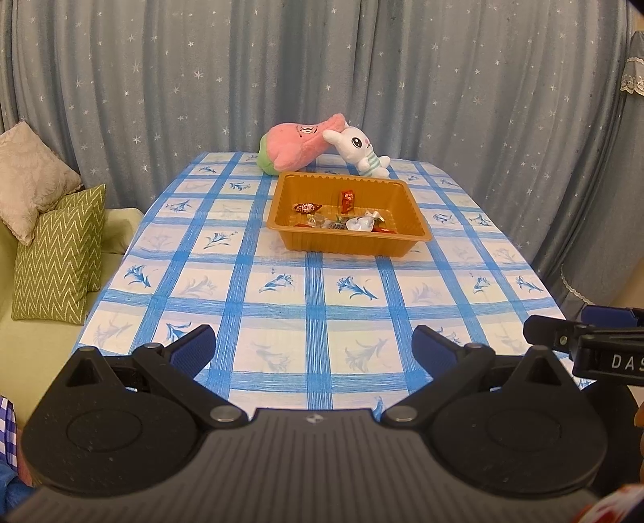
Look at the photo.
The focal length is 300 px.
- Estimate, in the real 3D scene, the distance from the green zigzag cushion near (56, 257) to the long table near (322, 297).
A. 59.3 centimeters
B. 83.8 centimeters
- B. 83.8 centimeters
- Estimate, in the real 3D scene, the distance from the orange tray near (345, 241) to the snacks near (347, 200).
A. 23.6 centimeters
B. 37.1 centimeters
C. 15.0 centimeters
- C. 15.0 centimeters
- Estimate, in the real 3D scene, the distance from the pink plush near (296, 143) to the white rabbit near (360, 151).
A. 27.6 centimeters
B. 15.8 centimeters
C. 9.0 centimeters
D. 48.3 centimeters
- B. 15.8 centimeters
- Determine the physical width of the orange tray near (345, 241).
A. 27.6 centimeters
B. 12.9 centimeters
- A. 27.6 centimeters
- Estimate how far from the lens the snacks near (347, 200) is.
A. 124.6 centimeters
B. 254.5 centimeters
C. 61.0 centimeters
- C. 61.0 centimeters
